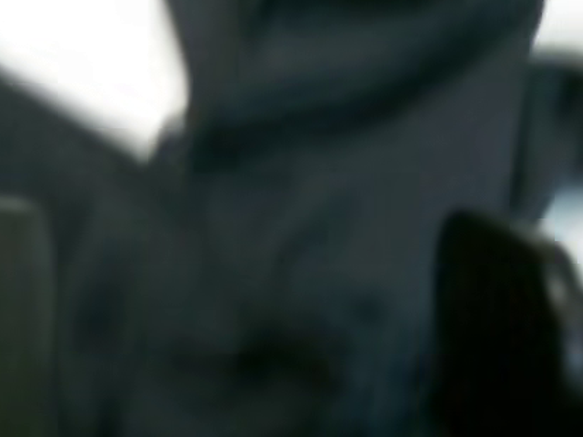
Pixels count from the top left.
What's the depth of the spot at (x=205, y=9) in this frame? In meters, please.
That's 0.202 m.

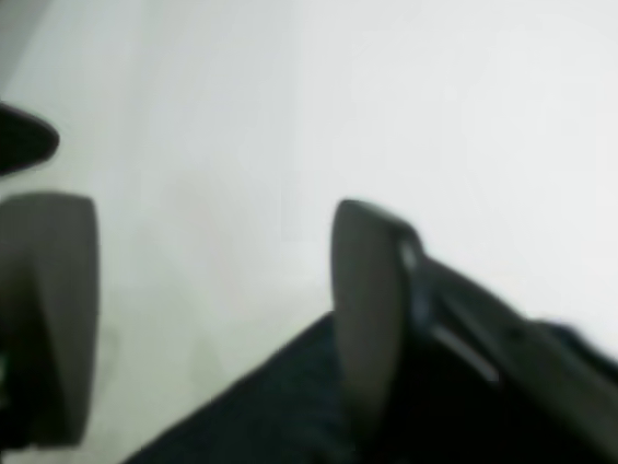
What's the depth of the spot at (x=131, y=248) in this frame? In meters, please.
That's 0.292 m.

